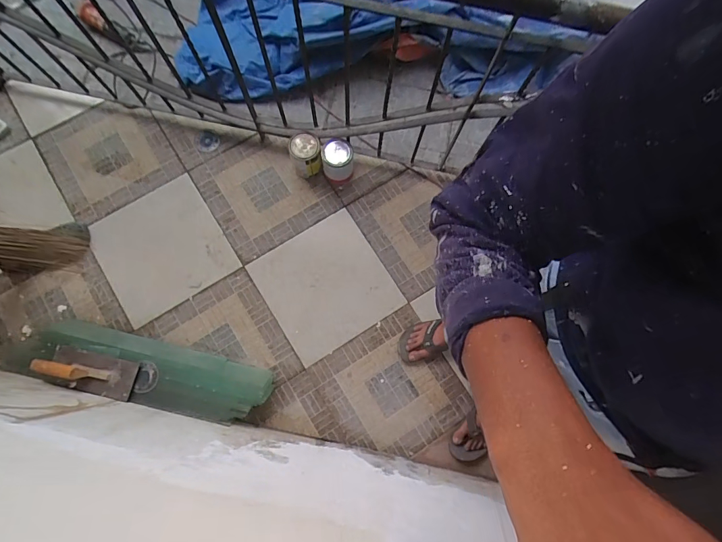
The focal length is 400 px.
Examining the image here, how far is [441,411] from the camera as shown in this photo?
1.221 metres

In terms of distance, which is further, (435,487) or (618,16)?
(435,487)

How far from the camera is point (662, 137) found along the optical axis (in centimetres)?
19.4

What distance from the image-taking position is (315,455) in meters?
1.049

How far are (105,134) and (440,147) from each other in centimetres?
116.7

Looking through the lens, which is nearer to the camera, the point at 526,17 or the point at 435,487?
the point at 526,17

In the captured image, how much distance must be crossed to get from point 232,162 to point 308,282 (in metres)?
0.499

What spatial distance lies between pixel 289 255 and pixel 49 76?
40.33 inches

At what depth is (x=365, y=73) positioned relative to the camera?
4.422 feet

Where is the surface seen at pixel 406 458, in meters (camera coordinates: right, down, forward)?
(0.135, 0.558, 1.187)

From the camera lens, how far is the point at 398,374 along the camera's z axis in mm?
1243

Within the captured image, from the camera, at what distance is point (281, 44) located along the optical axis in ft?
4.466

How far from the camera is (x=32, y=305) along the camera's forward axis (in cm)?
126.1

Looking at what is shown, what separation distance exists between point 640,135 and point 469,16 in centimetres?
65.8

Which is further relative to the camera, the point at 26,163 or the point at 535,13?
the point at 26,163

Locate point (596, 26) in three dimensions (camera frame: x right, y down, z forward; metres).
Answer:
(0.416, -0.434, 0.706)

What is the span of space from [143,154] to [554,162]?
4.807 feet

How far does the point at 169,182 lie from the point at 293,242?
1.590 ft

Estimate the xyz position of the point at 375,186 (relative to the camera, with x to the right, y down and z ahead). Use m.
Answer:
(0.051, -0.288, 1.357)

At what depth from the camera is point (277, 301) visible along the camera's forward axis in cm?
127.7

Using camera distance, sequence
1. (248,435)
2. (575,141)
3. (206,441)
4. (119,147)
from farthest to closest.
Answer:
1. (119,147)
2. (248,435)
3. (206,441)
4. (575,141)

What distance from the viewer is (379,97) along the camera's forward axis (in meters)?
1.390

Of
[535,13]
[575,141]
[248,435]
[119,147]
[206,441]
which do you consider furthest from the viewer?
[119,147]
